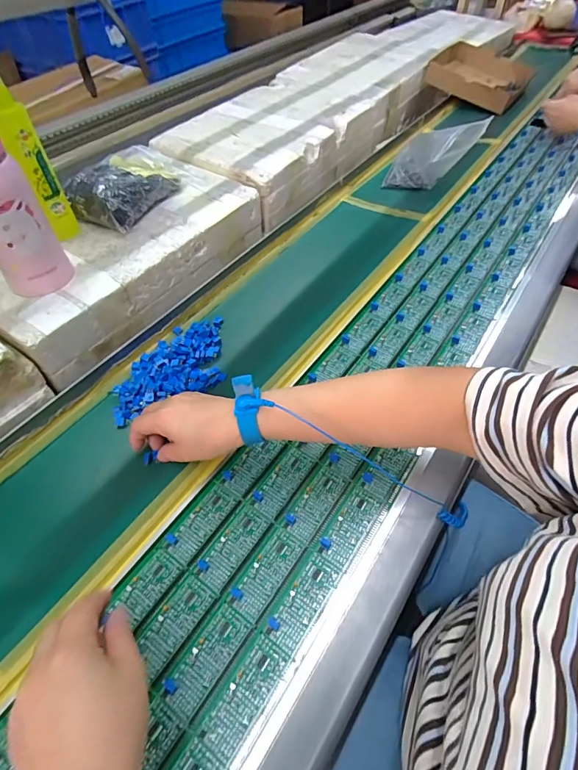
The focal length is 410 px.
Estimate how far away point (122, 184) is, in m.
0.634
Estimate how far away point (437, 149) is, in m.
0.699
